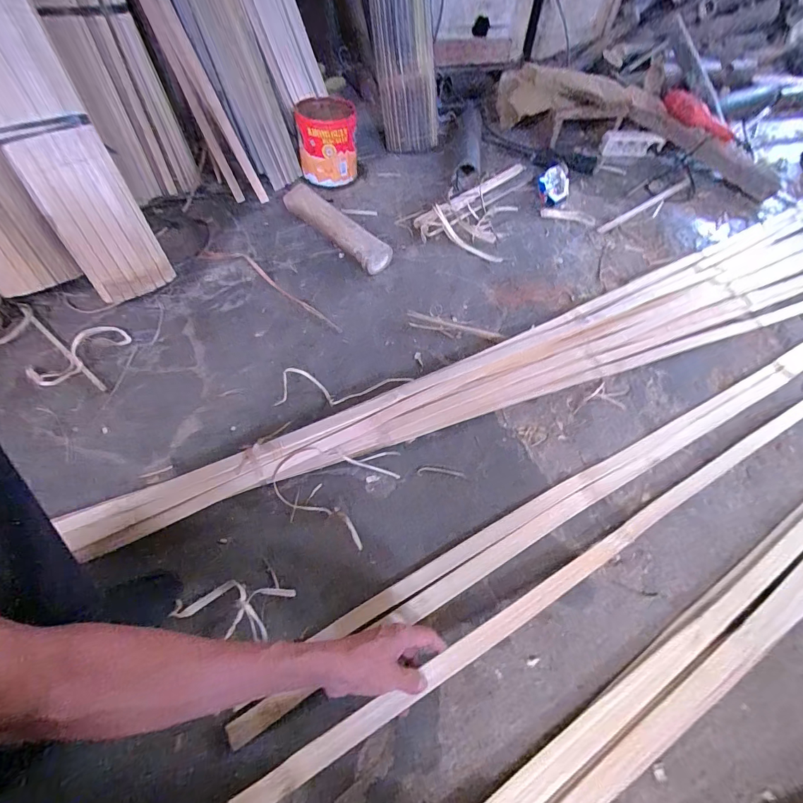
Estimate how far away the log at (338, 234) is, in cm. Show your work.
Opposite edges: (290, 190), (387, 267)
Physical size: about 28.4 cm
Apparent size = sqrt((387 - 290)^2 + (267 - 190)^2) = 124 px
Focal length: about 400 px
Distance from the camera = focal length * physical size / apparent size = 400 * 28.4 / 124 = 91.6 cm
